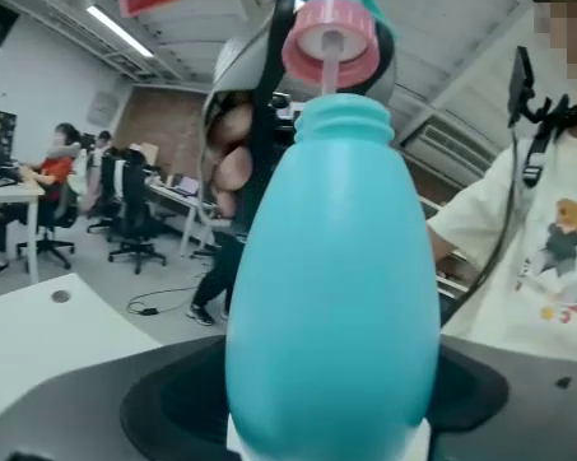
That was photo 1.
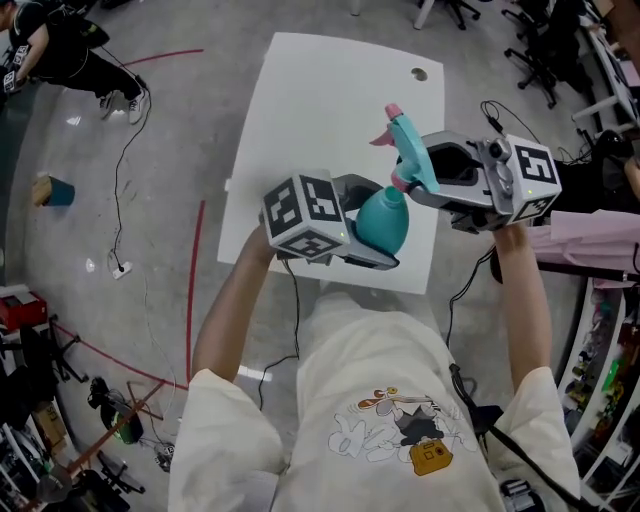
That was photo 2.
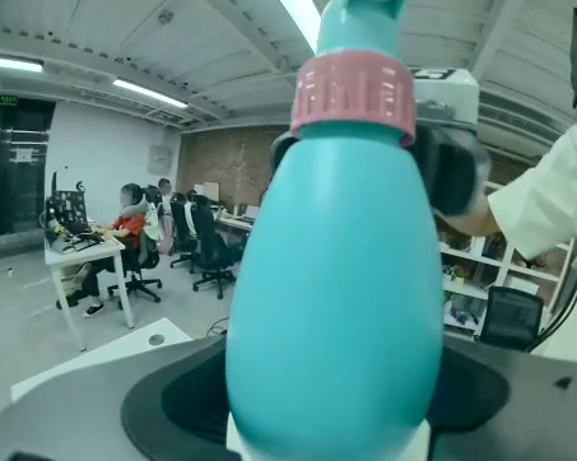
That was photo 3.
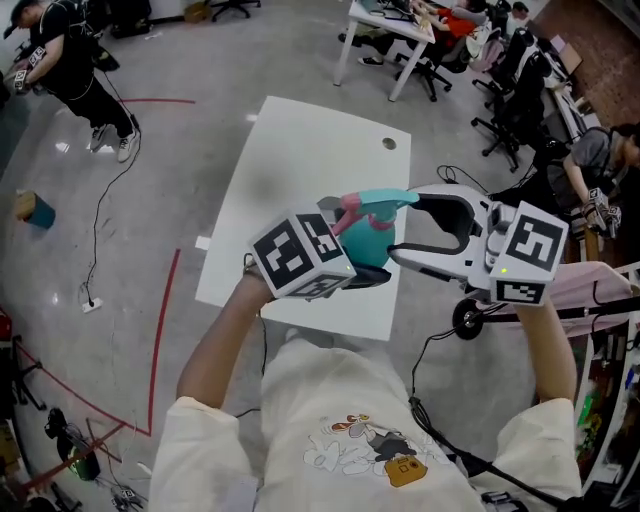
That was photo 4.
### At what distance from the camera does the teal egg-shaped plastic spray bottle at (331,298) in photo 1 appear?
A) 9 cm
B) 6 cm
B

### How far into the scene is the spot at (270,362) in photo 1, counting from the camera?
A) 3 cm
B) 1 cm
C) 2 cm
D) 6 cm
D

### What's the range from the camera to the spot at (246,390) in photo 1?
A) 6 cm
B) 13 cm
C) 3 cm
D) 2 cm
A

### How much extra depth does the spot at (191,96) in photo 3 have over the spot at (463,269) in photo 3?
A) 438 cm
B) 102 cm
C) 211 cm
B

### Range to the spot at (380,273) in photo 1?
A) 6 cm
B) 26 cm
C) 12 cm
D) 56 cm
A

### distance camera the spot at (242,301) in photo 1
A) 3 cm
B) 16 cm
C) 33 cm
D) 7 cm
D

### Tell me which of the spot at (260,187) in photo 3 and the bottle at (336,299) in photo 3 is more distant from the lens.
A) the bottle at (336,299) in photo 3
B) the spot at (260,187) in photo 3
B

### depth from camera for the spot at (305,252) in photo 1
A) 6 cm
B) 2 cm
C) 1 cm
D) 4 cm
A

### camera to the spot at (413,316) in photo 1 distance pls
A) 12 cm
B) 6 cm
B

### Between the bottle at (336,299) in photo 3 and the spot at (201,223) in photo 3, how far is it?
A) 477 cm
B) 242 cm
B

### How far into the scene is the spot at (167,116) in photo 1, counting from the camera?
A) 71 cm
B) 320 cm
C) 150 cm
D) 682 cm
B

